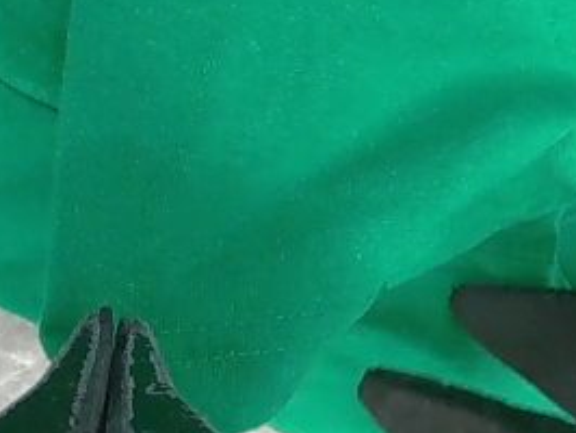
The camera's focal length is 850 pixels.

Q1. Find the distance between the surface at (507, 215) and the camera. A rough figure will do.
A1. Roughly 25 centimeters.

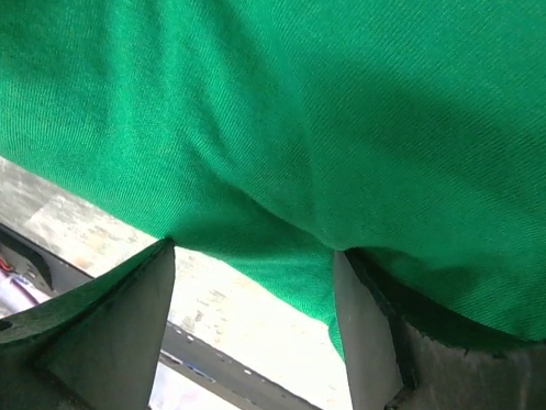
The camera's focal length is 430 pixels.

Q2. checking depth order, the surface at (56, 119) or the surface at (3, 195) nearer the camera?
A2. It looks like the surface at (56, 119) is nearer.

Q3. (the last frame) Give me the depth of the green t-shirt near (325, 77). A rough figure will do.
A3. About 8 centimeters from the camera.

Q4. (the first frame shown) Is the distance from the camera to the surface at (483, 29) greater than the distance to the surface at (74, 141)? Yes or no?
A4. Yes.

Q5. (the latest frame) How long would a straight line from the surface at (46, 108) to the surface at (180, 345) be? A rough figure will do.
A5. My estimate is 29 centimeters.

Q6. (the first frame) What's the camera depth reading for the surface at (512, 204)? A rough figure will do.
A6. About 25 centimeters.

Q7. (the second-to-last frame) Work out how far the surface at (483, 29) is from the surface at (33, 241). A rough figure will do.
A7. Close to 12 centimeters.

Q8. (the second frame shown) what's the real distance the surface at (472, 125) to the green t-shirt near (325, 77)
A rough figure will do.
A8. About 3 centimeters.

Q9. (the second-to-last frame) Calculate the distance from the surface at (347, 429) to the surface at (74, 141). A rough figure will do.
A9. Close to 15 centimeters.

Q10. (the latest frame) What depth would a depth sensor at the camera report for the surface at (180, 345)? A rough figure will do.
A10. 37 centimeters, roughly.

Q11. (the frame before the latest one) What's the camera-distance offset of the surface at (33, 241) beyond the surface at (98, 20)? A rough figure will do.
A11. The surface at (33, 241) sits 4 centimeters further back.

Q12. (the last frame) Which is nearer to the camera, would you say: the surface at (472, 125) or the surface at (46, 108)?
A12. That would be the surface at (472, 125).

